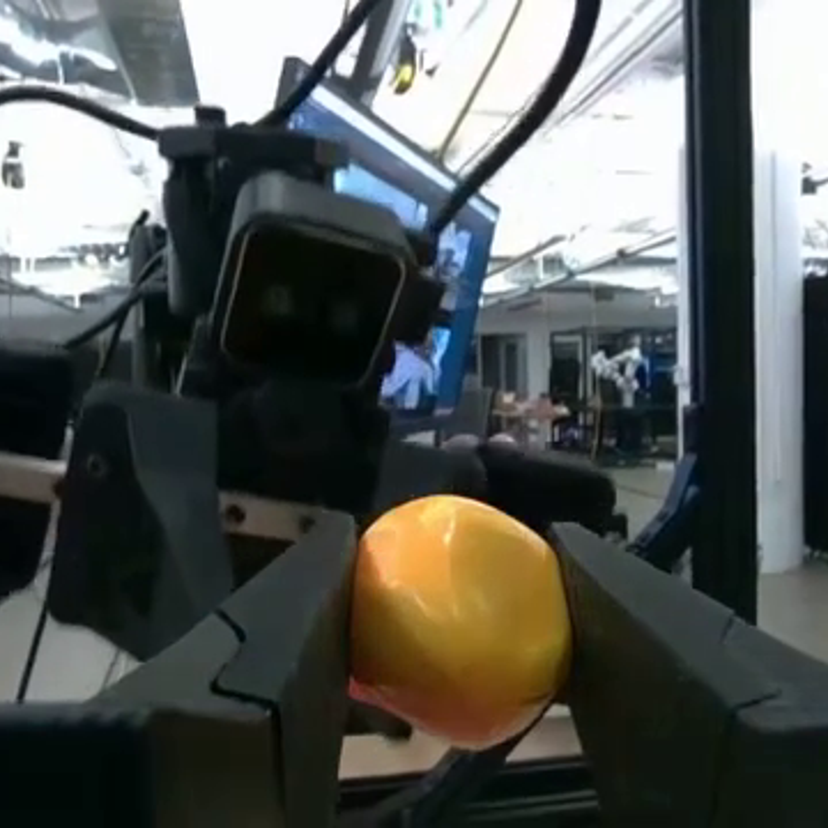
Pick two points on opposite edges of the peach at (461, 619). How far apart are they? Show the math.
Physical span ~ 3.1 cm
Endpoints: (461, 497), (461, 748)
Apparent span = 748 - 497 = 251 px
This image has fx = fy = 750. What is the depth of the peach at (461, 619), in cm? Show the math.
Depth = focal length * physical span / apparent span = 750 * 3.1 / 251 = 9.3 cm
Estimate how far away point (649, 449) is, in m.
5.02
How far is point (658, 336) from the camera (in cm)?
503.8
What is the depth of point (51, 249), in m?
4.64
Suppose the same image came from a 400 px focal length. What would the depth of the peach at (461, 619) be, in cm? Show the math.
Depth = focal length * physical span / apparent span = 400 * 3.1 / 251 = 4.9 cm
